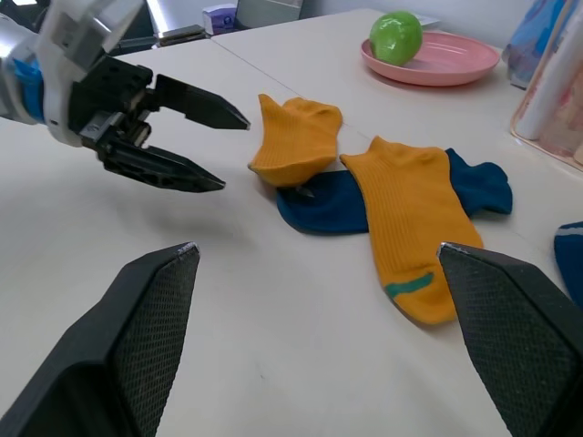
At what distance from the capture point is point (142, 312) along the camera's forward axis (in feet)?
0.218

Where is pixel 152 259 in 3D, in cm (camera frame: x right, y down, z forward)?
(-3.2, 1.0, 8.2)

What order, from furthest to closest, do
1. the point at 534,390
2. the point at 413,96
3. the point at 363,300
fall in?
the point at 413,96
the point at 363,300
the point at 534,390

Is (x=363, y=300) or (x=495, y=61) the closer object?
(x=363, y=300)

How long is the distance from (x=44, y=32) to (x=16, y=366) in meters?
0.187

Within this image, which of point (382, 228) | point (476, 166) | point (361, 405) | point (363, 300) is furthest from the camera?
point (476, 166)

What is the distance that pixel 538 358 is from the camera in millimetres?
64

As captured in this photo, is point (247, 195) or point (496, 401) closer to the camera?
point (496, 401)

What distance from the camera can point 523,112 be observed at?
0.377 m

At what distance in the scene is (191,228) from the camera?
279 millimetres

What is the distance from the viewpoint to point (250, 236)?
27.3 centimetres

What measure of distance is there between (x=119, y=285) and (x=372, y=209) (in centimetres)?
23.3

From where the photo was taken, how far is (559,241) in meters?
0.252

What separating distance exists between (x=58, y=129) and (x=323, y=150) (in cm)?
21.6

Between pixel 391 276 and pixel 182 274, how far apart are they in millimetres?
175

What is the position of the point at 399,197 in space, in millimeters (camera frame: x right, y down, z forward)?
(89, -16, 294)

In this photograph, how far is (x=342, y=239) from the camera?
0.271 meters

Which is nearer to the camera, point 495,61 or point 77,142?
point 77,142

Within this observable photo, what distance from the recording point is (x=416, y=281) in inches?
9.13

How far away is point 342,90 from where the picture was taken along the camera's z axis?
0.479 metres

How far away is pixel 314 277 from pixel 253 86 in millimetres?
335

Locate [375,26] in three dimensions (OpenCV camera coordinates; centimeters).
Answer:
(12.3, -27.6, 51.4)

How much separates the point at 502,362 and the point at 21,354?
245 millimetres
